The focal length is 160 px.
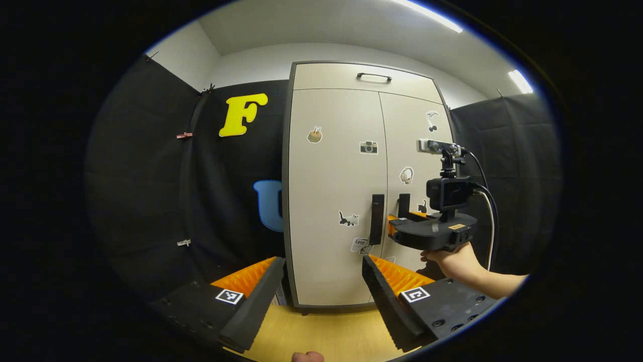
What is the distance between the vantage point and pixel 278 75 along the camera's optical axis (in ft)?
2.736

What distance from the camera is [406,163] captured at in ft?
1.296

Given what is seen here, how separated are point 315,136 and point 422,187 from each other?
341 millimetres

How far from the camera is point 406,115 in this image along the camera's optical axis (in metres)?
0.393

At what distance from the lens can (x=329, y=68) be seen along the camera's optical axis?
0.406 meters

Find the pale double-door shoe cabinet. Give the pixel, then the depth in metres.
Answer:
(331, 166), 0.402 metres

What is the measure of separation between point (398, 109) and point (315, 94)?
0.255m

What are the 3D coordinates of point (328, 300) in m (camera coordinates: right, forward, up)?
(0.030, 0.430, -0.472)

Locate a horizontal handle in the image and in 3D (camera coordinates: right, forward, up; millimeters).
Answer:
(374,76), at (180, 399, 402)

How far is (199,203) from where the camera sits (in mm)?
752

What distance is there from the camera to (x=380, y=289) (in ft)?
0.280

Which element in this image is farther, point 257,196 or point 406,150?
point 257,196

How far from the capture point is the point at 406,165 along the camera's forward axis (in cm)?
39.5

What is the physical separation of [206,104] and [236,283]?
1183 mm

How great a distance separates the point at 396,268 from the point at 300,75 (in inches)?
22.84

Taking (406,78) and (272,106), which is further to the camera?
(272,106)

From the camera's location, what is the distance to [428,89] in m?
0.384

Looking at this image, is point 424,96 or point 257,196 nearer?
point 424,96

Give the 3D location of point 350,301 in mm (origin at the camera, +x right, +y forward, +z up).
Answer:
(112, 429, -491)
